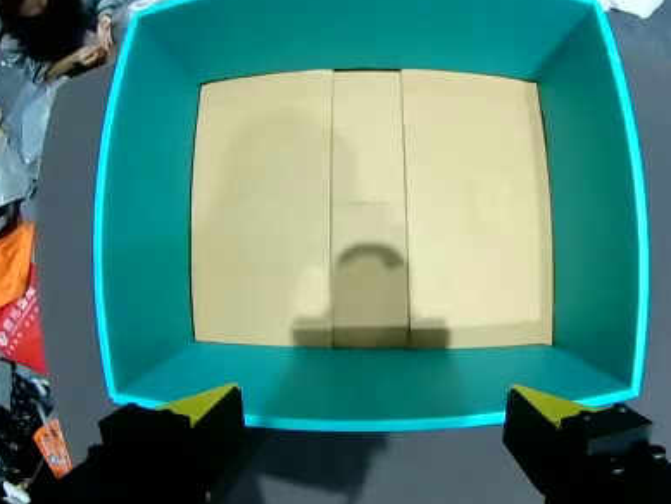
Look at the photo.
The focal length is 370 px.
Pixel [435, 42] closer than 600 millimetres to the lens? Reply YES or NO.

YES.

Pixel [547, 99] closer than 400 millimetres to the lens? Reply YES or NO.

YES.

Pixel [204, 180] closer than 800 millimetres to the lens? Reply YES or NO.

YES.

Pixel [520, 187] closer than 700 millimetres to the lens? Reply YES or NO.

YES.

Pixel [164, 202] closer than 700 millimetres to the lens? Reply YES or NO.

YES.

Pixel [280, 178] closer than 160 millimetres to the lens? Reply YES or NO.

NO.

